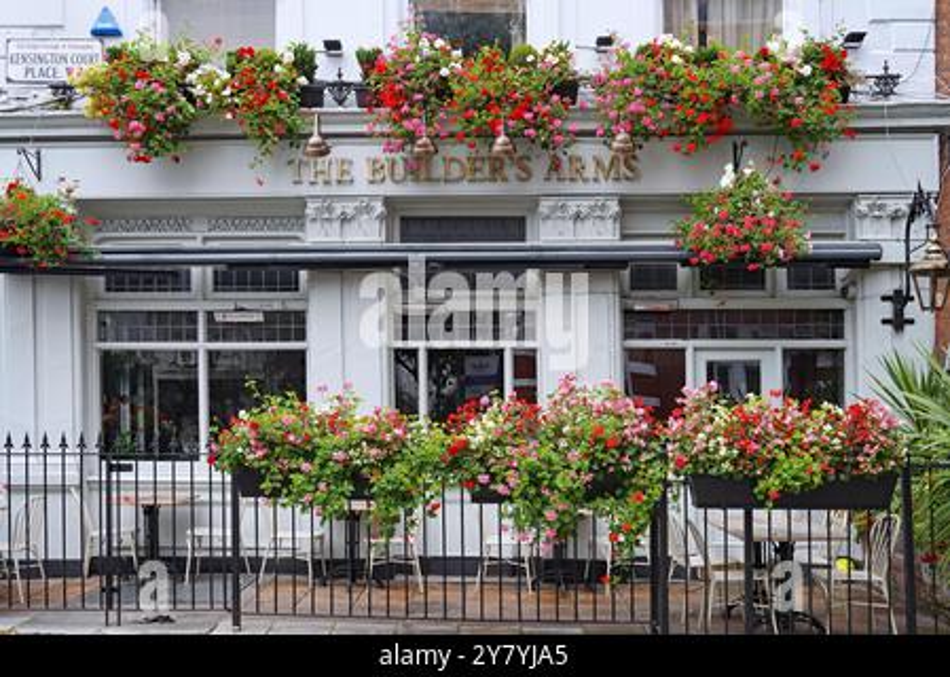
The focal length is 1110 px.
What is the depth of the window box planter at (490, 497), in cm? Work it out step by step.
Edges: (469, 495), (506, 497)
True span ≈ 27.6 cm
Apparent span = √((506 - 469)² + (497 - 495)²) = 37 px
Depth = focal length · true span / apparent span = 1110 · 27.6 / 37 = 828.0 cm
